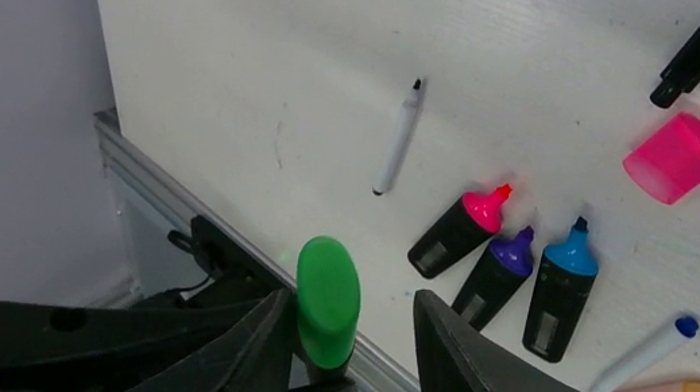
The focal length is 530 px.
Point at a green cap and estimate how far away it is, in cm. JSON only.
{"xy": [327, 302], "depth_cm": 13.4}
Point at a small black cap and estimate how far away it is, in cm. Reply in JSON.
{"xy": [696, 57], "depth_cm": 19.0}
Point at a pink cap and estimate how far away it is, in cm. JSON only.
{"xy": [675, 155], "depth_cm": 20.7}
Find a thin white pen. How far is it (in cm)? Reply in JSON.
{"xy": [398, 138], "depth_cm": 31.8}
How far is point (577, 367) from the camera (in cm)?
30.1
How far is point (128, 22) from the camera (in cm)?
48.3
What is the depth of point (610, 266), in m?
0.261
